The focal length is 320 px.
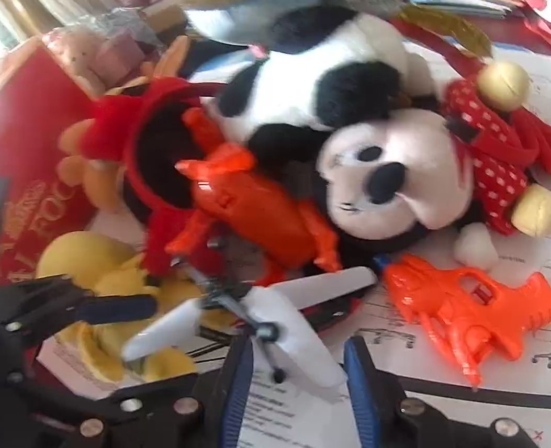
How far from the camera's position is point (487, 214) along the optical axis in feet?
0.598

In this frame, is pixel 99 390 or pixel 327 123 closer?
pixel 327 123

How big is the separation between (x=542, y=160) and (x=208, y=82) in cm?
29.0

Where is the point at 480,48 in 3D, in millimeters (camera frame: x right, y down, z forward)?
(171, -160, 207)

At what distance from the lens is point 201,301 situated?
154 millimetres

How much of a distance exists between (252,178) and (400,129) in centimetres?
9.7

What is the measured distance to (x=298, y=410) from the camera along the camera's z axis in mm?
186

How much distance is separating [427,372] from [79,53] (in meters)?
0.972

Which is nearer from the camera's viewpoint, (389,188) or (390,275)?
(389,188)

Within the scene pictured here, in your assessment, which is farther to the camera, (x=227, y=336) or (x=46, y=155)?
(x=46, y=155)

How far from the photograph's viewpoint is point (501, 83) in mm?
145

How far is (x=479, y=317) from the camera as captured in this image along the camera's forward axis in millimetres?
158

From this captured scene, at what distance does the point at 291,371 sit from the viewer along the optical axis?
0.203 metres

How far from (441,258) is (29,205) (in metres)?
0.455

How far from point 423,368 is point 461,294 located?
54 mm

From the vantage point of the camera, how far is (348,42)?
0.498 feet

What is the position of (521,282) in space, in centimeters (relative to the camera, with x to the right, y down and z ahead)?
(17.4, 3.6, 17.7)

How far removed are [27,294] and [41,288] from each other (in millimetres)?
12

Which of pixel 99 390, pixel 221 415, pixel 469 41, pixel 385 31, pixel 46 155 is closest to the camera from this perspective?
pixel 221 415

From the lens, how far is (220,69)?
0.510m

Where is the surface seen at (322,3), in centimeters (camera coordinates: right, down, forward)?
(2.5, -13.5, 16.1)

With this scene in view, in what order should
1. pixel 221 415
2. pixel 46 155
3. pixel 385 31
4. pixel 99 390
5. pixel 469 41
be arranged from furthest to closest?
1. pixel 46 155
2. pixel 99 390
3. pixel 469 41
4. pixel 385 31
5. pixel 221 415

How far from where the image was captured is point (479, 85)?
16.2 centimetres
